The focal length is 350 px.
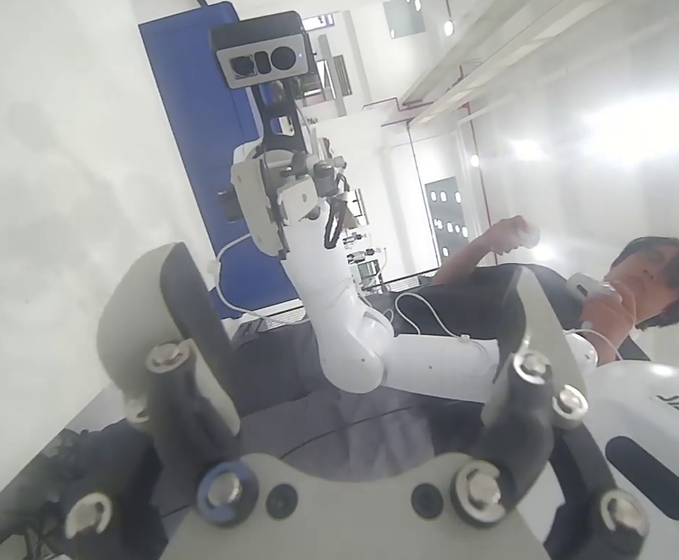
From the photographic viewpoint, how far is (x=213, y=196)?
71.5 cm

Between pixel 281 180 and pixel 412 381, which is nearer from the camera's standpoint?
pixel 281 180

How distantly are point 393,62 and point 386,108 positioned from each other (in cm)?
86.6

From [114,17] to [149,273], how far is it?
635 millimetres

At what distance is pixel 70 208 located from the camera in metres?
0.333

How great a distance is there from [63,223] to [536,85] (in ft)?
22.705

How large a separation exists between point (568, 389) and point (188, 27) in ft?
2.790

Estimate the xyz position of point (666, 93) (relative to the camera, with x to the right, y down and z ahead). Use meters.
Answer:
(4.053, -2.312, 3.673)

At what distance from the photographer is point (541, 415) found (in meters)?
0.074

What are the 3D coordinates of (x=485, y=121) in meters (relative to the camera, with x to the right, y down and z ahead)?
(2.895, -3.148, 6.454)

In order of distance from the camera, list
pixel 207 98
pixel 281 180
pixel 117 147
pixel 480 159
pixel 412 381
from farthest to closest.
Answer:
pixel 480 159
pixel 207 98
pixel 412 381
pixel 117 147
pixel 281 180

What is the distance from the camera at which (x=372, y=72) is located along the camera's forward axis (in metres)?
6.442

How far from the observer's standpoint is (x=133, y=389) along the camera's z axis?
79 millimetres

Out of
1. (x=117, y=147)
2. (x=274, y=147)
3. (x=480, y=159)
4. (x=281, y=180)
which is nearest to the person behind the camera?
(x=281, y=180)

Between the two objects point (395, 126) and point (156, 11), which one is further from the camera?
point (395, 126)

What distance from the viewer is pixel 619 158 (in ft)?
14.251

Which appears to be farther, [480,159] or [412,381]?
[480,159]

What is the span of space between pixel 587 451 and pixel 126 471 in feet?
0.337

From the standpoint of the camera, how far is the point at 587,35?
4386mm

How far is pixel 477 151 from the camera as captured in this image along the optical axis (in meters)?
6.886

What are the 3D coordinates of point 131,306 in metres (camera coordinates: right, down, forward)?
(-0.051, 0.006, 0.086)

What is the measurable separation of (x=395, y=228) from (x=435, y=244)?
0.939 meters

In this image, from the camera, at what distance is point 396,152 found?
7.160 m
